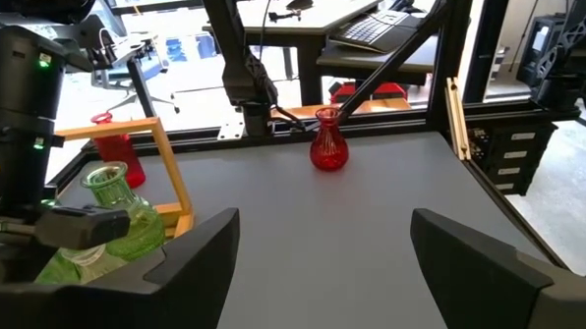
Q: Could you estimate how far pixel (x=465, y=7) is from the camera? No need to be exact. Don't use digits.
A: Five hundred nine millimetres.
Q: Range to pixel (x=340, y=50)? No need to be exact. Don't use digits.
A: Nine hundred sixteen millimetres.
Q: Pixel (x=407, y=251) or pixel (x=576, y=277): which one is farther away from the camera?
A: Pixel (x=407, y=251).
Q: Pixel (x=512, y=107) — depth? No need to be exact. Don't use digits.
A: Six hundred fifty-seven millimetres.
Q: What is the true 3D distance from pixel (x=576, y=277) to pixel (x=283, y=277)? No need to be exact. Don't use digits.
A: Three hundred forty-eight millimetres.
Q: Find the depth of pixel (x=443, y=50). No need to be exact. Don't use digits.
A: Five hundred fifty-four millimetres.
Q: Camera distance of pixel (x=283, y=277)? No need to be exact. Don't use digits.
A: Three hundred eighty-three millimetres.
